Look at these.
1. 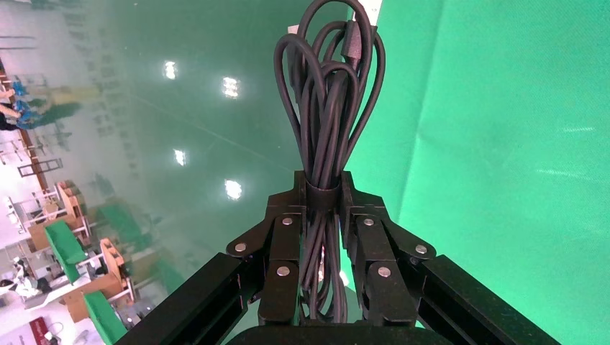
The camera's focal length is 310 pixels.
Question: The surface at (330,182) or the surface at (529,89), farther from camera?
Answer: surface at (529,89)

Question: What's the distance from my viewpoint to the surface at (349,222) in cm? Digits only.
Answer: 13.4

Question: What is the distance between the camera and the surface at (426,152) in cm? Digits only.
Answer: 36.3

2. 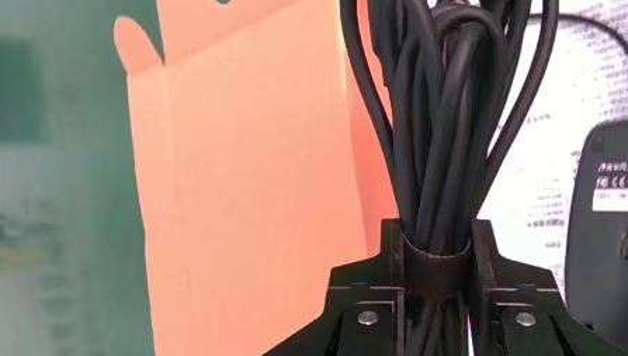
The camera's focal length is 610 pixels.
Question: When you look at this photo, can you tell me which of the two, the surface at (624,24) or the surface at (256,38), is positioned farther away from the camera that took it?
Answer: surface at (256,38)

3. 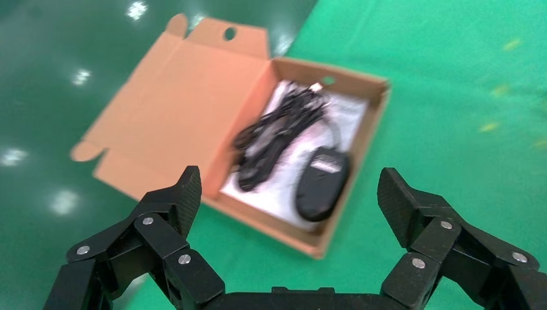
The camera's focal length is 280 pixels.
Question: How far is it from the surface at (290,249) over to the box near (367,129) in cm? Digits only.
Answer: 18.8

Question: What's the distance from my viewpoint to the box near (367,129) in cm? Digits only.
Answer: 37.8

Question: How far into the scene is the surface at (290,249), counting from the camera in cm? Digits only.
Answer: 35.3

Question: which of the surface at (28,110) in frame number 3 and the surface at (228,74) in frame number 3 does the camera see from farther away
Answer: surface at (28,110) in frame number 3

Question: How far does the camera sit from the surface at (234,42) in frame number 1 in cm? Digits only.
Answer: 50.6

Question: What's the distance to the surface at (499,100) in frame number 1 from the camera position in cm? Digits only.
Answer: 29.9

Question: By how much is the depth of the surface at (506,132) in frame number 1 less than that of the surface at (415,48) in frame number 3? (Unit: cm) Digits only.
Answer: 10.4

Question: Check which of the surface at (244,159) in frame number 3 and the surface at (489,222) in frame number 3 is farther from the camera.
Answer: surface at (244,159) in frame number 3

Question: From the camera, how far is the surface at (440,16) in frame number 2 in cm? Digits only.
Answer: 13.4

